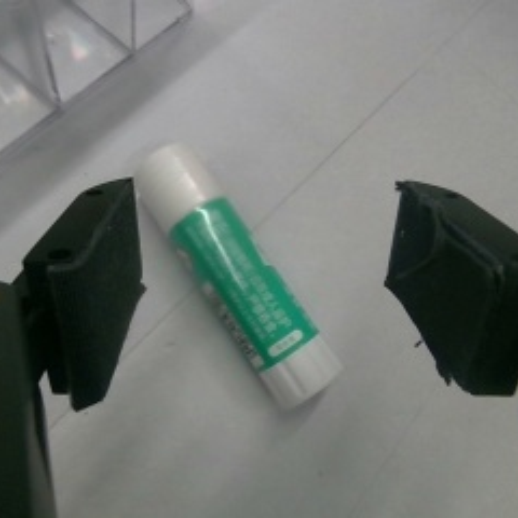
<question>How much is the width of the glue stick? (in centimeters) Tell me briefly.</question>
<answer>The glue stick is roughly 2.2 centimetres across.</answer>
<question>how long the glue stick is? (in centimeters) Tell me briefly.</question>
<answer>The real-world length of the glue stick comes to approximately 9.7 centimetres.</answer>
